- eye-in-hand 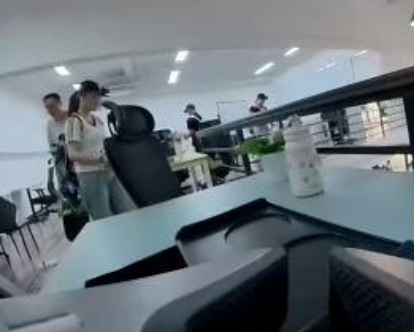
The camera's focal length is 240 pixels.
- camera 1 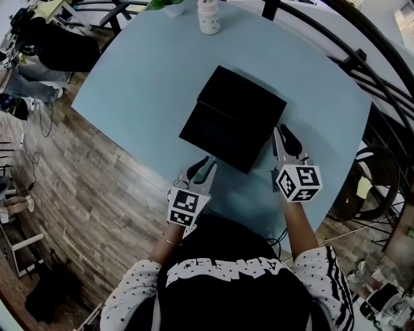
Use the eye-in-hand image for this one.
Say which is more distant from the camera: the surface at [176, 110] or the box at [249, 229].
The surface at [176, 110] is further away.
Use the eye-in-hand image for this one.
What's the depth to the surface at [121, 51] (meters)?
It's about 3.00 m away.
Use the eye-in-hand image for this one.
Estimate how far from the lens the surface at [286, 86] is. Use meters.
Roughly 5.18 m from the viewpoint.
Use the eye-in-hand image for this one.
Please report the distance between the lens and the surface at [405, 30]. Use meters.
Approximately 3.83 m.
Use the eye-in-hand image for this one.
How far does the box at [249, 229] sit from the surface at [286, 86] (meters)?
5.53 m or so.
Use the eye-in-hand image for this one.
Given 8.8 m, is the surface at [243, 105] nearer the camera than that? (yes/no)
yes
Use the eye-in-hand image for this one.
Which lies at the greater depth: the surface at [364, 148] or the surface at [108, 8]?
The surface at [108, 8].
